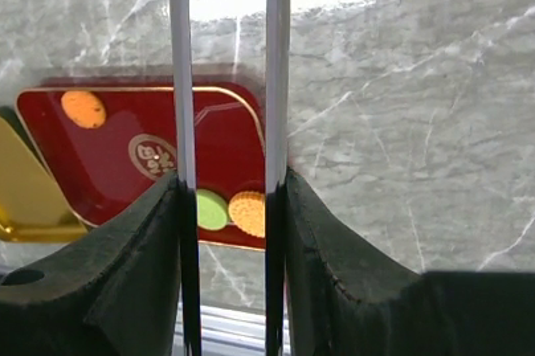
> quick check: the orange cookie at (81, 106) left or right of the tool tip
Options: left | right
left
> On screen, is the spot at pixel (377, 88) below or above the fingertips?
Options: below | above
above
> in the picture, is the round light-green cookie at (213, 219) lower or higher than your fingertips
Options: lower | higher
lower
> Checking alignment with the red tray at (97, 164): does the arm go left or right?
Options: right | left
left
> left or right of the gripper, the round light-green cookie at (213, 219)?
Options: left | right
left
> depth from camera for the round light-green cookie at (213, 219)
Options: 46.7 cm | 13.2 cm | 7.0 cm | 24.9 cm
46.7 cm
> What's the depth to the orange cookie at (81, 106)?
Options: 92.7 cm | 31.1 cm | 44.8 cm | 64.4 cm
44.8 cm
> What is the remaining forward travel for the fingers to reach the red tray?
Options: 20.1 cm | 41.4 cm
20.1 cm
